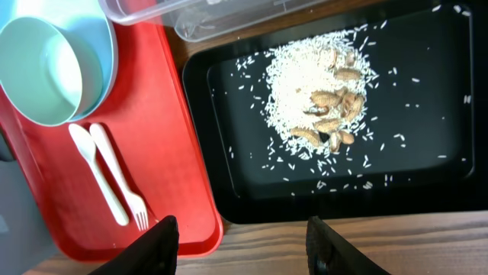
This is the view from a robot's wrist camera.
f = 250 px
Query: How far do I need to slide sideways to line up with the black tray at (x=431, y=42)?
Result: right by 16.9 centimeters
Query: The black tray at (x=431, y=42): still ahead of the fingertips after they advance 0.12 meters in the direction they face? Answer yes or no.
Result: yes
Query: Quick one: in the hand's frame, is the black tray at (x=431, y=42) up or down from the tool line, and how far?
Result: up by 5.7 centimeters
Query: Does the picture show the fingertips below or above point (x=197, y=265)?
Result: above
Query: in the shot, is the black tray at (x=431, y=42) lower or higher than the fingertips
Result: higher
